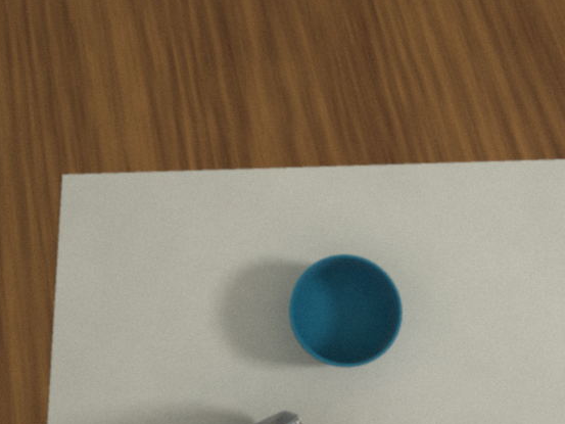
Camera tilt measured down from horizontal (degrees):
71
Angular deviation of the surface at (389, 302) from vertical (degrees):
5
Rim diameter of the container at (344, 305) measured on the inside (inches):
2.1
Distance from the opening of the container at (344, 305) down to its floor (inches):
1.0
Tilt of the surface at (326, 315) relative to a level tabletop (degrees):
0
